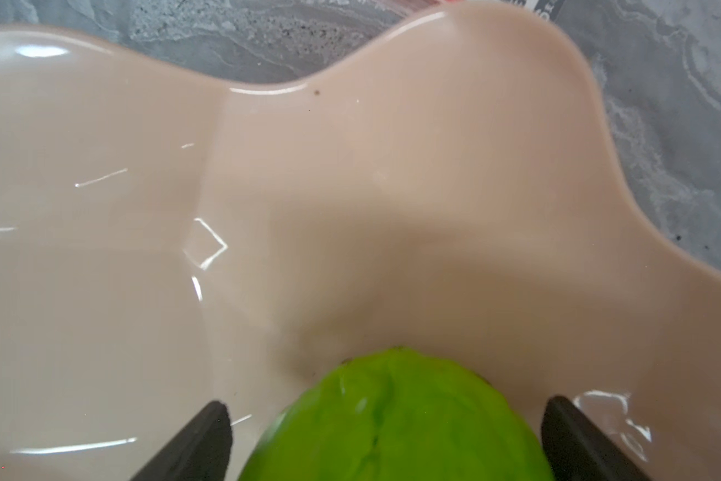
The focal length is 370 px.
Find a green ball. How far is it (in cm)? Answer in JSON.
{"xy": [402, 455], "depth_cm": 6.3}
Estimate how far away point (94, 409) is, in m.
0.11
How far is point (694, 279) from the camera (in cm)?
7.3
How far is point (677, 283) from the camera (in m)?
0.07
